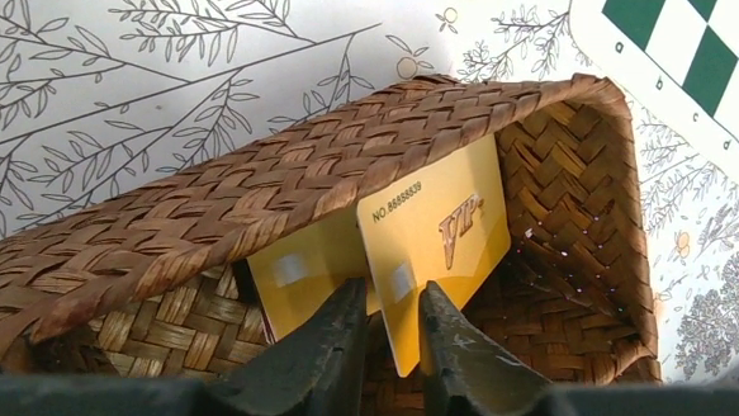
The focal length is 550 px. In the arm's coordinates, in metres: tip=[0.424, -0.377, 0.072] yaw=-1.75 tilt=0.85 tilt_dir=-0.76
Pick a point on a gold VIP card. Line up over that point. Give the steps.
Gold VIP card: at (434, 218)
Spot straight below the gripper: (390, 290)
Gap right in the image ≈ 0.020 m
Gap up in the image ≈ 0.017 m
Image right, in the arm's axes = (cos(yaw), sin(yaw)) = (cos(-1.75), sin(-1.75)) = (-0.178, -0.984)
Image up, in the arm's axes = (-sin(yaw), cos(yaw)) = (0.984, -0.178)
Move = gap right × image right + gap up × image up = 0.020 × (-0.178, -0.984) + 0.017 × (0.984, -0.178) = (0.013, -0.023) m
Goal = tip + move = (0.424, -0.377) + (0.013, -0.023) = (0.437, -0.400) m
Distance to move = √(0.013² + (-0.023)²) = 0.026 m
Lined up already (within 0.02 m)? 0.026 ≥ 0.02, so no
